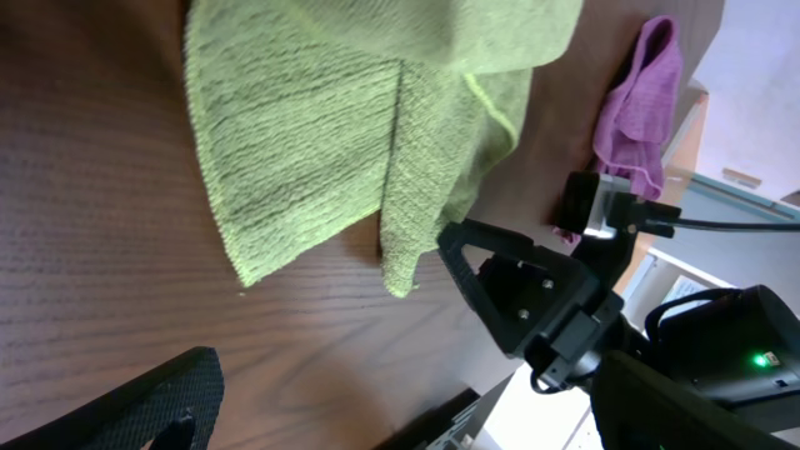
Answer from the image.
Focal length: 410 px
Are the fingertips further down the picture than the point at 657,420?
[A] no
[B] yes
A
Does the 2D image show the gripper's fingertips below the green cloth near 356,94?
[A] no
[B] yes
B
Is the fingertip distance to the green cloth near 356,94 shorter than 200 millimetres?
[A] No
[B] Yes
B
